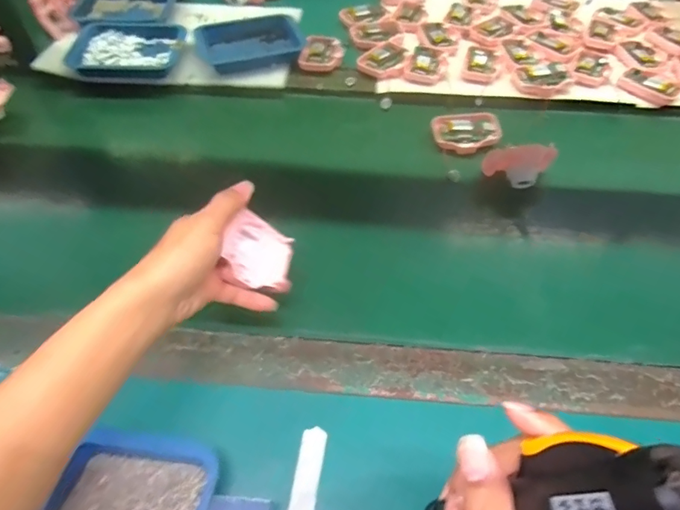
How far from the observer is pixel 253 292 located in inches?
15.56

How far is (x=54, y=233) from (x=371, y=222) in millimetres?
418

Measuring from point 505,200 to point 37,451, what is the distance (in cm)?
50.0

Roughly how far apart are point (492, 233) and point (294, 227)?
23.1 centimetres

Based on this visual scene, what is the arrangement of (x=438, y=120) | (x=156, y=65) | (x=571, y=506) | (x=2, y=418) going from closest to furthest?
1. (x=571, y=506)
2. (x=2, y=418)
3. (x=438, y=120)
4. (x=156, y=65)

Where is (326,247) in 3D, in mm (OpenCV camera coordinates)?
(-16, -8, 538)

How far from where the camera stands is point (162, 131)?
2.396ft

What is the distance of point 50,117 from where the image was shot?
2.245ft

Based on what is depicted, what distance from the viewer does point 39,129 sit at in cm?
68.2

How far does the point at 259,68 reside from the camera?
68.3 cm

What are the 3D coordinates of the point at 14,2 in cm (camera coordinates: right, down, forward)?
(-43.6, -34.0, 63.9)

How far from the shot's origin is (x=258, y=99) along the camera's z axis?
692mm

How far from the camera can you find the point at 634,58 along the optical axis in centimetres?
69.9

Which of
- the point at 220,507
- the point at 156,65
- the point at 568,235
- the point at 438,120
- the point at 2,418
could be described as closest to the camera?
the point at 2,418

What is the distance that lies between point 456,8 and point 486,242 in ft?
1.587

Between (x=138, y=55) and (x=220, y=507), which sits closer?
(x=220, y=507)

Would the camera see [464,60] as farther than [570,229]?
Yes

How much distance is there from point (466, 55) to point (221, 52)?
1.202 feet

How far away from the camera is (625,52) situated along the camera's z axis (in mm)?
708

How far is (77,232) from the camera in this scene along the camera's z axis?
25.00 inches

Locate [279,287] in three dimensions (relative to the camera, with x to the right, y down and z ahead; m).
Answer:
(-0.054, 0.029, 0.417)

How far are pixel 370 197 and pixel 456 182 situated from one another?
109mm

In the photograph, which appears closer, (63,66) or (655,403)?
(655,403)
